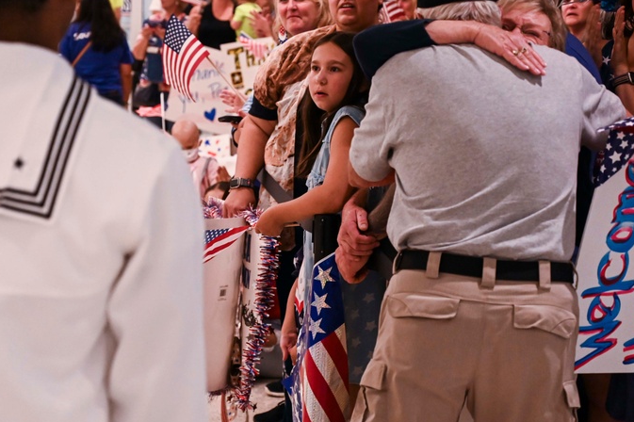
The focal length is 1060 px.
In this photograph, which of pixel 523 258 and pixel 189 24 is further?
pixel 189 24

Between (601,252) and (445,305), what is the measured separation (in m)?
0.58

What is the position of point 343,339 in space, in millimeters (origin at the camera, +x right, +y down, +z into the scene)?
(73, 359, 2971)

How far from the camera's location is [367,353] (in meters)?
2.97

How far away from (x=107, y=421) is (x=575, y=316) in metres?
1.51

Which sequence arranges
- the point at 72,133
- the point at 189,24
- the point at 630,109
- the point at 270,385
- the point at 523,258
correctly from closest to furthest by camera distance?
the point at 72,133 < the point at 523,258 < the point at 630,109 < the point at 270,385 < the point at 189,24

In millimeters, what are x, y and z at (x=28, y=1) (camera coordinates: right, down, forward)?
(-347, -253, 1256)

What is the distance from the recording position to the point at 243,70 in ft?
17.7

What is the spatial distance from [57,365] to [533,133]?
1485 millimetres

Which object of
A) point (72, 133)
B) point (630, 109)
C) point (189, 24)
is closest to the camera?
point (72, 133)

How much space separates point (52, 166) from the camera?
1213mm

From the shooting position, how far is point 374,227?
9.33 feet

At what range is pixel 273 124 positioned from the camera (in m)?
3.68

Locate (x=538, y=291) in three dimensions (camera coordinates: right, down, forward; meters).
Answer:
(0.51, 0.19, 2.49)

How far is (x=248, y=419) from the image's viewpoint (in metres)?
4.10

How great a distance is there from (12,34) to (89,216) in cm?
25

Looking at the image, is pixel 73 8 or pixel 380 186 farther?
pixel 380 186

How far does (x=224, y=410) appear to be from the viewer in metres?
3.36

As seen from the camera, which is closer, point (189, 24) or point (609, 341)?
point (609, 341)

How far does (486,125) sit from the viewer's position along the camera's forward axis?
2.41m

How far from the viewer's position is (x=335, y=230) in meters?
2.98

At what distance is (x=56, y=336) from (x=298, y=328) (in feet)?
7.56

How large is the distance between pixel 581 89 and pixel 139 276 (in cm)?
164
